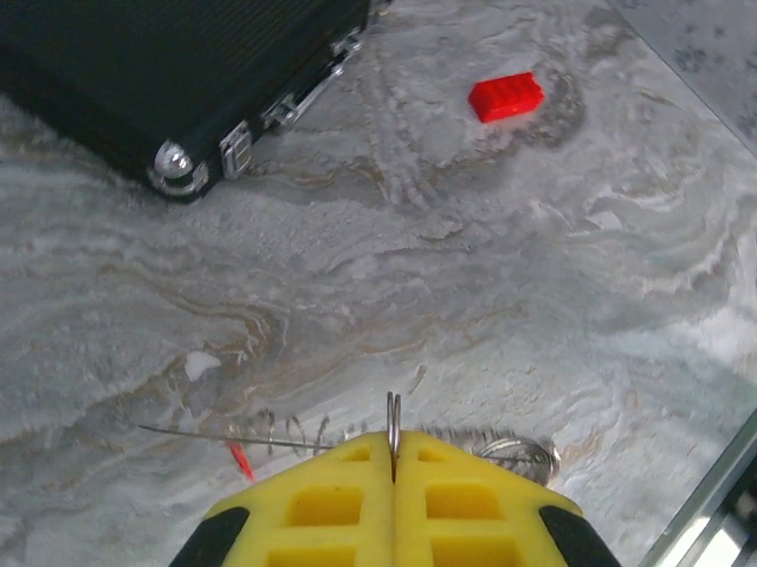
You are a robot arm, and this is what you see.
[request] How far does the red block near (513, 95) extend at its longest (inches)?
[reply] roughly 2.6 inches
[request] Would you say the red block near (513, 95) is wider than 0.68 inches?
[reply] yes
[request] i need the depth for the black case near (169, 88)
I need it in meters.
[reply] roughly 0.290 meters
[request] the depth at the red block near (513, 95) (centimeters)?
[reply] roughly 42.2 centimeters
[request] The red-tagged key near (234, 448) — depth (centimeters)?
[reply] roughly 29.2 centimeters
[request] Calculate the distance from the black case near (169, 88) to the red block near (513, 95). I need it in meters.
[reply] roughly 0.290 meters
